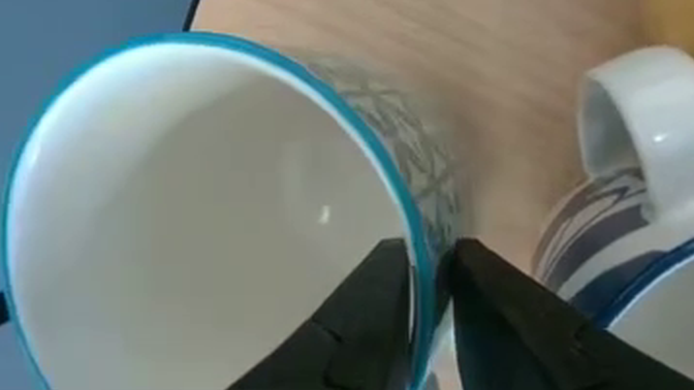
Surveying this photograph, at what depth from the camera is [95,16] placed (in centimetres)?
26.2

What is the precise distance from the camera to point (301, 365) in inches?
2.54

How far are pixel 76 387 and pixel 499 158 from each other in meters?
0.138

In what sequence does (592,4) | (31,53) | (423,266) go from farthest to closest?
1. (31,53)
2. (592,4)
3. (423,266)

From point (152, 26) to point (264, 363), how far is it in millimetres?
223

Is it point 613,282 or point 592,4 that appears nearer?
point 613,282

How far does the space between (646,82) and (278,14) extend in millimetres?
135

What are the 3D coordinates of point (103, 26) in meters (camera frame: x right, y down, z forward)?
(-0.101, -0.071, 0.262)

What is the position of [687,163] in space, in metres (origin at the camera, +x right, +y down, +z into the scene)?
(0.055, -0.005, 0.099)

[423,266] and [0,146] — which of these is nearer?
[423,266]

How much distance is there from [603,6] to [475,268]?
0.133 m

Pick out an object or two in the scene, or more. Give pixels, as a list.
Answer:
- held mug [214,218]

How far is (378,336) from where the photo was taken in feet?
0.232

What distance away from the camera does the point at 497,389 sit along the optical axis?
82 mm

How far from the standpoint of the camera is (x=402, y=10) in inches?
7.84

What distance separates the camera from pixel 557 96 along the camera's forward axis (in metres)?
0.196

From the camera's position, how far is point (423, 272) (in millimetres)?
93

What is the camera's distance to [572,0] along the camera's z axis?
0.189 metres
